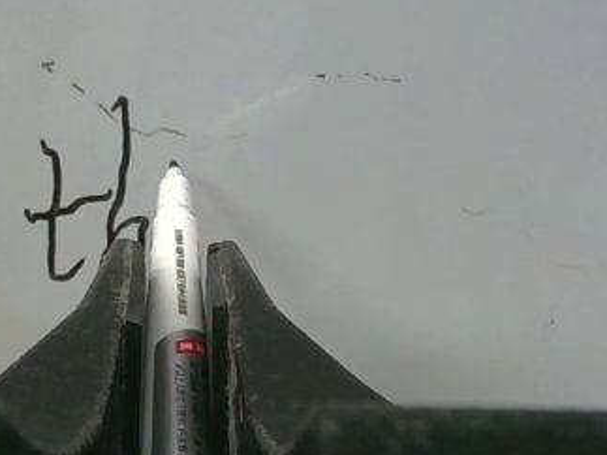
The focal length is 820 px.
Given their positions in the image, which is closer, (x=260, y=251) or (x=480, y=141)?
(x=480, y=141)

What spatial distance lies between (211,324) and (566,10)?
0.102 metres

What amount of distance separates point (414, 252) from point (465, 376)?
0.037m

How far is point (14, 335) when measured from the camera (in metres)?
0.249

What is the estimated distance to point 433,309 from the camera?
0.212 metres

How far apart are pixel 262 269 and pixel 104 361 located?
124mm

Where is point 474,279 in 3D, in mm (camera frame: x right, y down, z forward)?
(40, 12, 206)

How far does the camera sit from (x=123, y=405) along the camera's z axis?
0.090 m

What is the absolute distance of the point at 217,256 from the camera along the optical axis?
15.0 centimetres

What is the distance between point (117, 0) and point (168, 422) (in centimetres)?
12.4

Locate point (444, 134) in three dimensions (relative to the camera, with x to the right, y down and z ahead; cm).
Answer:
(3.1, -2.1, 19.2)

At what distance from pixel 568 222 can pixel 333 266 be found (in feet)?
0.185

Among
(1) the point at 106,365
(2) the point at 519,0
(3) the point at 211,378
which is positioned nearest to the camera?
(1) the point at 106,365

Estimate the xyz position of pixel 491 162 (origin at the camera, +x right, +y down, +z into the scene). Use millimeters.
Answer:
(42, -15, 192)

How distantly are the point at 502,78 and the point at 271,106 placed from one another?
0.053 meters

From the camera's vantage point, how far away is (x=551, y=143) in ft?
0.615

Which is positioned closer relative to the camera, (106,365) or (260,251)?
(106,365)

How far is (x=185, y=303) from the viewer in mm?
134

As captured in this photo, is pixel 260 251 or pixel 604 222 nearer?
pixel 604 222

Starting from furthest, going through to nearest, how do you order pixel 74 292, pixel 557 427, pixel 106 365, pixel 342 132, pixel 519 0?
pixel 74 292, pixel 342 132, pixel 519 0, pixel 106 365, pixel 557 427

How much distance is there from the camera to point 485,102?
0.612ft

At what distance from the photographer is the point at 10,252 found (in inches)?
9.25

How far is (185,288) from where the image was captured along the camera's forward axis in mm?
140
